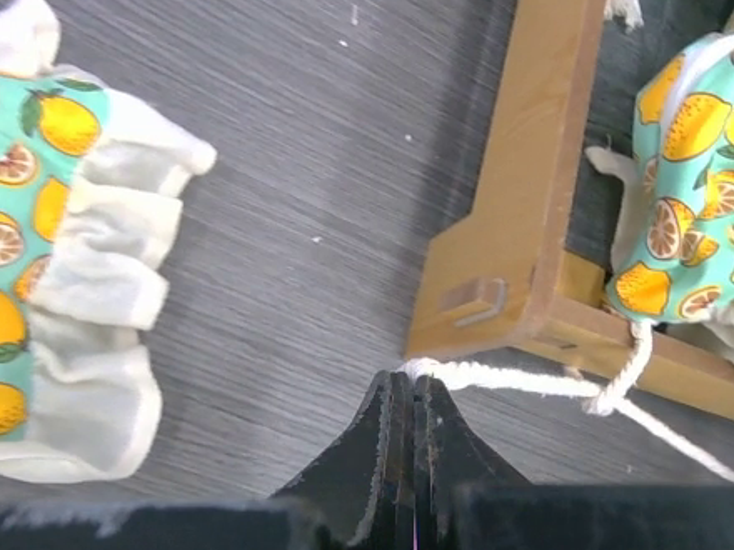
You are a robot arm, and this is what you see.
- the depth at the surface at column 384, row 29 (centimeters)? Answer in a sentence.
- The surface at column 384, row 29 sits about 33.8 cm away.
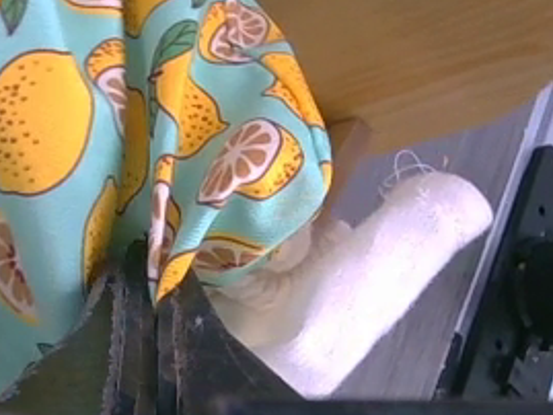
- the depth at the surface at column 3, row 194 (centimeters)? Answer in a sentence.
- The surface at column 3, row 194 sits about 13.8 cm away.
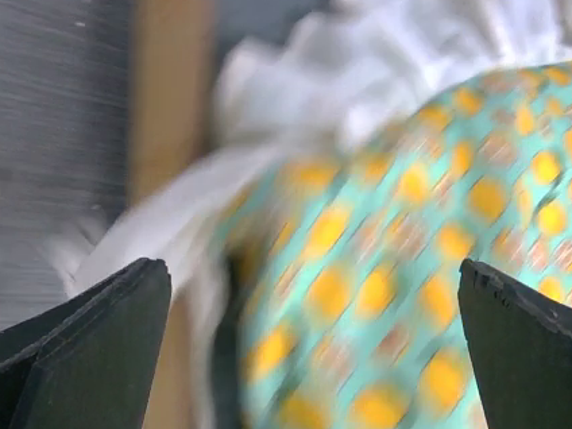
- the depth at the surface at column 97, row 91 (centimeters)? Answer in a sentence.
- The surface at column 97, row 91 sits about 30.6 cm away.
